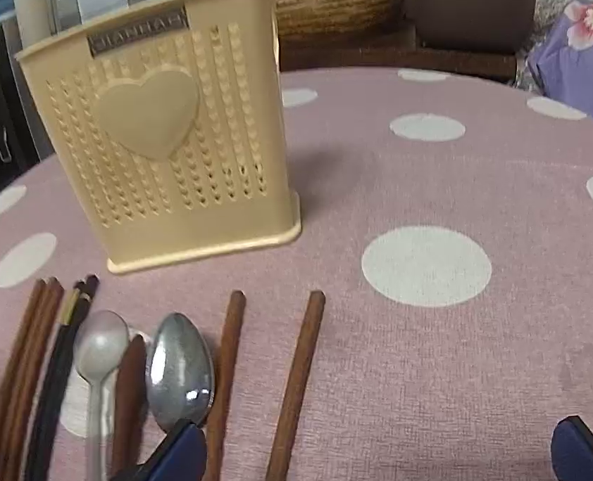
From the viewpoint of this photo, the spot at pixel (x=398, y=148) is 0.350 m away.
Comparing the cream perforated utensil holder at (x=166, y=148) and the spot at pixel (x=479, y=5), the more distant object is the spot at pixel (x=479, y=5).
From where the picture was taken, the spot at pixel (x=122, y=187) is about 0.237 m away.
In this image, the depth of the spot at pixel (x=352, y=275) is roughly 0.229 m.
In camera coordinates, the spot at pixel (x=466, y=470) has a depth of 0.131 m.
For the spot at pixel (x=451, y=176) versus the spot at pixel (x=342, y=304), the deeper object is the spot at pixel (x=451, y=176).
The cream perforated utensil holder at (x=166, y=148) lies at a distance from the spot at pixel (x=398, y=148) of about 0.201 m.
